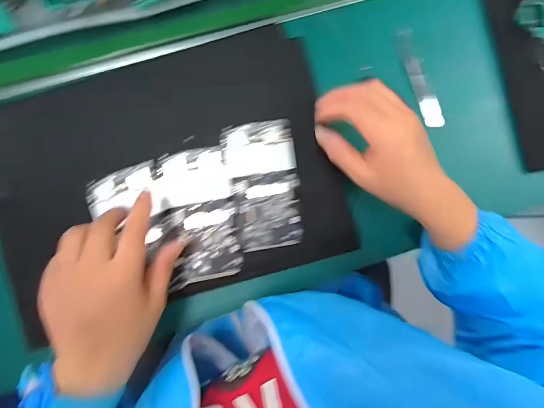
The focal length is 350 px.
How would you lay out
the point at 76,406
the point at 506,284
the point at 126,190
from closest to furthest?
1. the point at 76,406
2. the point at 506,284
3. the point at 126,190

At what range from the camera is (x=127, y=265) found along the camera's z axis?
274 millimetres

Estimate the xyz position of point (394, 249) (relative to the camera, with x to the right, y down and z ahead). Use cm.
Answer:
(14.0, 5.1, 40.3)

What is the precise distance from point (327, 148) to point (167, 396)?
0.790ft

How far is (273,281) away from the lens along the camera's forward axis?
0.42 m

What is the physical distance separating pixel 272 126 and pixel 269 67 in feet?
0.32

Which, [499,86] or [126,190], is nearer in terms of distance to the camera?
[126,190]

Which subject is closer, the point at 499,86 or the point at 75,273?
the point at 75,273

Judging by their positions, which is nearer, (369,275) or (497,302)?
(497,302)

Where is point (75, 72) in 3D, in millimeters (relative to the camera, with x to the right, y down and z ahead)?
(-229, -153, 388)

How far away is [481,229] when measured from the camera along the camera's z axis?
0.31 meters

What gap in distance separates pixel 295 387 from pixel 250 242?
0.16 meters

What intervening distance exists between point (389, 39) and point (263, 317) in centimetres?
34.0

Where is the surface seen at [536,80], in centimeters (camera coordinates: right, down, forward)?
(32.0, -15.0, 41.9)

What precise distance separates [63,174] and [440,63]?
45.4 centimetres

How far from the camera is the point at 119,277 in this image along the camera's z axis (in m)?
0.27

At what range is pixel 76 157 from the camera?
1.312 feet

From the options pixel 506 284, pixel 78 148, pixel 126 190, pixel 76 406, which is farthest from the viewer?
pixel 78 148

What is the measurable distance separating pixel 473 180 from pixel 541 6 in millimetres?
204

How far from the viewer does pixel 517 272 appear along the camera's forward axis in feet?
1.00

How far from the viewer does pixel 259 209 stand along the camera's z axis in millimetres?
358

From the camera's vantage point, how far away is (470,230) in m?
0.31

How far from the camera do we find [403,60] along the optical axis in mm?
401
